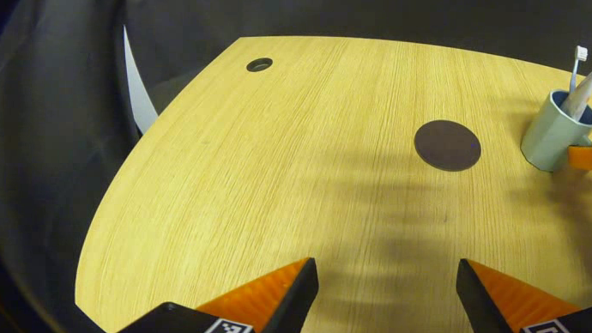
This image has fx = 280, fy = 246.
Relative to the camera, pixel [157, 161] sits at a depth of 13.8 in.
The range from the camera to pixel [485, 46] is 15.4 in.
The range from the camera to pixel [324, 76] is 15.4 in.
In the depth comparison of pixel [217, 74] and pixel [247, 175], the closer one is pixel [247, 175].
The actual distance between pixel [165, 247] and pixel [217, 74] is close to 13.4 in.
In terms of distance to the camera, between pixel [165, 247] and pixel [329, 25] the larger belongs to pixel [329, 25].
Pixel [157, 161] lies at a distance from pixel [329, 25] of about 16.6 in.
